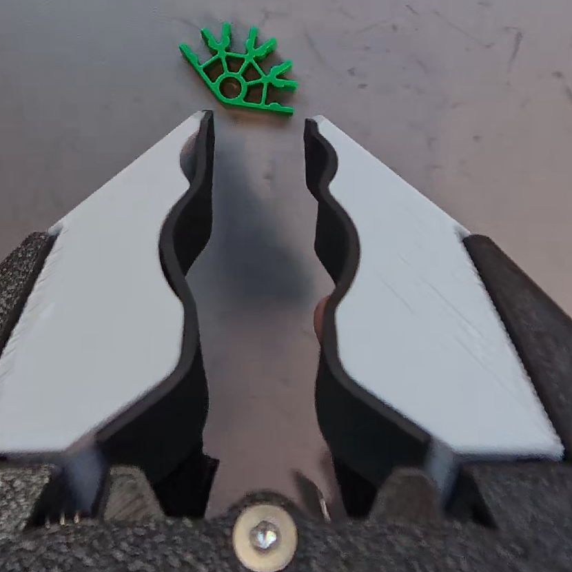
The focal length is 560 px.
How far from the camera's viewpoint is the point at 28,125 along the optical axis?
0.496 feet

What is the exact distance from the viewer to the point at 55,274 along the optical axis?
8.7 centimetres

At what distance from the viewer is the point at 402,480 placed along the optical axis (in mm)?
65

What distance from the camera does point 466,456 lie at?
0.225ft

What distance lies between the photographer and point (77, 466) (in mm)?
67

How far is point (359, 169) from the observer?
4.35 inches
